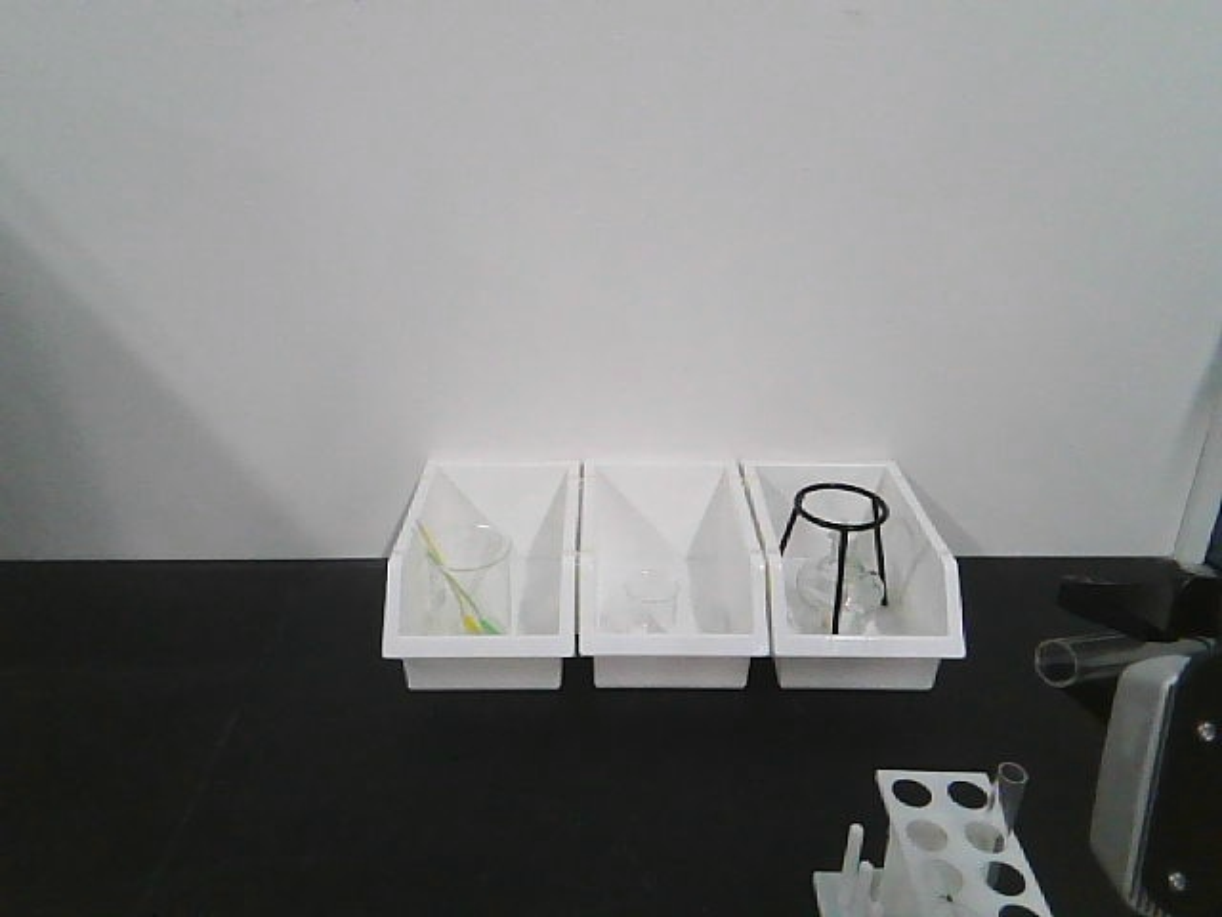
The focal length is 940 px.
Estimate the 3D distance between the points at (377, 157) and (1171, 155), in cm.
69.5
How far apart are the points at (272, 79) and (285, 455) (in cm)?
35.0
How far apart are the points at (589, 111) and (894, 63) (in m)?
0.263
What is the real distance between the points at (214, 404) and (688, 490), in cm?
47.4
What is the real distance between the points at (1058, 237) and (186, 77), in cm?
78.1
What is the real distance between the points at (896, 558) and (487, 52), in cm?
58.6
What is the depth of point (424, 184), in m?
0.833
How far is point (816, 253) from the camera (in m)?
0.859
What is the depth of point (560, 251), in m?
0.858
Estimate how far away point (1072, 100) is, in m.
0.806
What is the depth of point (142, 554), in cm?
98.5
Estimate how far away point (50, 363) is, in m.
0.895
